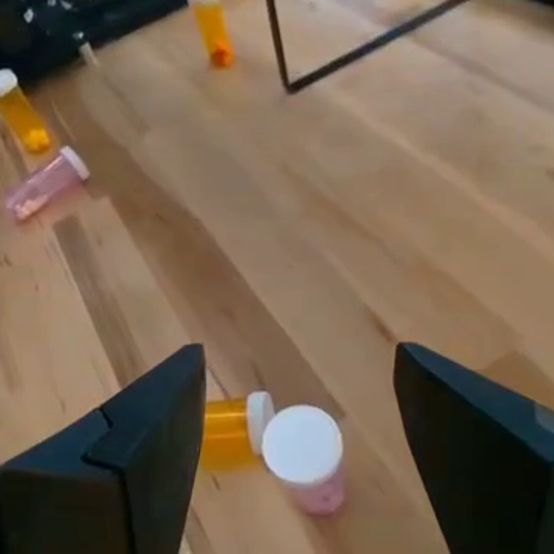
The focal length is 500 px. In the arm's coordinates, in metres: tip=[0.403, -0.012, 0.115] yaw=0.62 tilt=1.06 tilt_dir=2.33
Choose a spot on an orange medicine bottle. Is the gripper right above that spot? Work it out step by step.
Orange medicine bottle: at (236, 420)
Spot straight below the gripper: (344, 462)
Error right in the picture ≈ -0.050 m
Error up in the picture ≈ 0.035 m
Picture right, in the arm's axes = (cos(yaw), sin(yaw)) = (cos(0.62), sin(0.62)) = (0.814, 0.581)
Picture up, in the arm's axes = (-sin(yaw), cos(yaw)) = (-0.581, 0.814)
Move = error right × picture right + error up × picture up = -0.050 × (0.814, 0.581) + 0.035 × (-0.581, 0.814) = (-0.061, -0.001) m
New position = tip + move = (0.403, -0.012) + (-0.061, -0.001) = (0.342, -0.013) m
Length of the move = √((-0.061)² + (-0.001)²) = 0.061 m
Lined up (within 0.02 m)? 0.061 ≥ 0.02, so no
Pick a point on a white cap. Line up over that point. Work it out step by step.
White cap: at (303, 439)
Spot straight below the gripper: (344, 462)
Error right in the picture ≈ -0.013 m
Error up in the picture ≈ 0.008 m
Picture right, in the arm's axes = (cos(yaw), sin(yaw)) = (cos(0.62), sin(0.62)) = (0.814, 0.581)
Picture up, in the arm's axes = (-sin(yaw), cos(yaw)) = (-0.581, 0.814)
Move = error right × picture right + error up × picture up = -0.013 × (0.814, 0.581) + 0.008 × (-0.581, 0.814) = (-0.015, -0.001) m
New position = tip + move = (0.403, -0.012) + (-0.015, -0.001) = (0.388, -0.013) m
Length of the move = √((-0.015)² + (-0.001)²) = 0.015 m
Lined up before the move (within 0.02 m)? 0.015 < 0.02, so yes
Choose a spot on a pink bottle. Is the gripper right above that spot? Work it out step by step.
Pink bottle: at (63, 171)
Spot straight below the gripper: (344, 462)
Error right in the picture ≈ -0.185 m
Error up in the picture ≈ 0.234 m
Picture right, in the arm's axes = (cos(yaw), sin(yaw)) = (cos(0.62), sin(0.62)) = (0.814, 0.581)
Picture up, in the arm's axes = (-sin(yaw), cos(yaw)) = (-0.581, 0.814)
Move = error right × picture right + error up × picture up = -0.185 × (0.814, 0.581) + 0.234 × (-0.581, 0.814) = (-0.287, 0.083) m
New position = tip + move = (0.403, -0.012) + (-0.287, 0.083) = (0.116, 0.071) m
Length of the move = √((-0.287)² + 0.083²) = 0.299 m
Lined up (within 0.02 m)? 0.299 ≥ 0.02, so no
